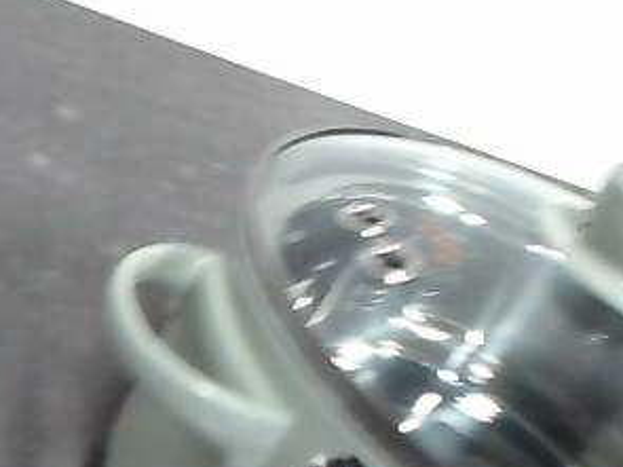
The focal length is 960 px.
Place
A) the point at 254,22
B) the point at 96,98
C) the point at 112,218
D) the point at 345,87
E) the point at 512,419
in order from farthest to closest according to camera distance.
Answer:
the point at 345,87 → the point at 254,22 → the point at 96,98 → the point at 112,218 → the point at 512,419

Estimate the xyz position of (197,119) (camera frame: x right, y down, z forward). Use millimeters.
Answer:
(-80, -80, 682)

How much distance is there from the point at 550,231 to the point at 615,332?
3.8 centimetres

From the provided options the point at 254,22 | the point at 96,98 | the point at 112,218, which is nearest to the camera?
the point at 112,218

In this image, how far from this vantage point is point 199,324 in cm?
26.9

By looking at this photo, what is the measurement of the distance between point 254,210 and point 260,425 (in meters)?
0.069

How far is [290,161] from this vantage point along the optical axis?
0.312m

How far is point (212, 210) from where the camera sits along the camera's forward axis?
57.9 cm

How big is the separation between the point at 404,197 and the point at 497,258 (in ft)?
0.155

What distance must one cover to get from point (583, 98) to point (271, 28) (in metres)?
0.318

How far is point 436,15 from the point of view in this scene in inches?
33.13

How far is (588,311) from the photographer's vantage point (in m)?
0.294

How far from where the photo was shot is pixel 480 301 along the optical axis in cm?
37.8

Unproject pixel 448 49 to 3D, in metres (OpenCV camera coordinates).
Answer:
(0.122, -0.163, 0.864)

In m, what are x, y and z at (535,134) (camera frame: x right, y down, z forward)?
(0.218, -0.097, 0.938)

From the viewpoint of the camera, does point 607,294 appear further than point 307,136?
No

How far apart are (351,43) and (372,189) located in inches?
19.76

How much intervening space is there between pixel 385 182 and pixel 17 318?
0.570 ft

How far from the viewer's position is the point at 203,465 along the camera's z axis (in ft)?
0.850

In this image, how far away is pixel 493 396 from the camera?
14.99 inches

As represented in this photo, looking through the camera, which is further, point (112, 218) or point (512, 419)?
point (112, 218)

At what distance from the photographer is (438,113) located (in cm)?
89.9

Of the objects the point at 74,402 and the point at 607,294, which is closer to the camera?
the point at 607,294
